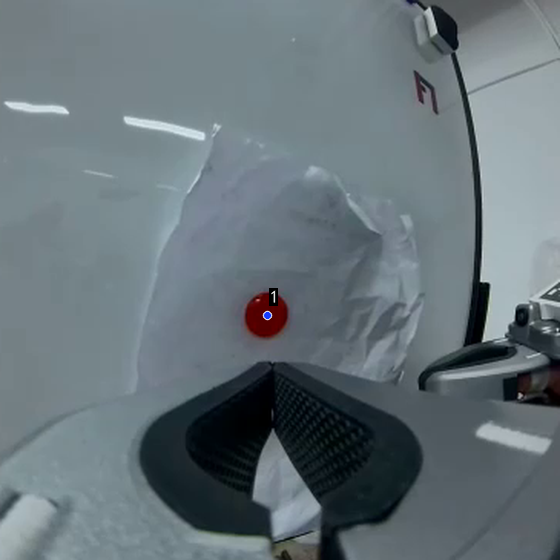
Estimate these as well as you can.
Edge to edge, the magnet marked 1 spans 3 centimeters.
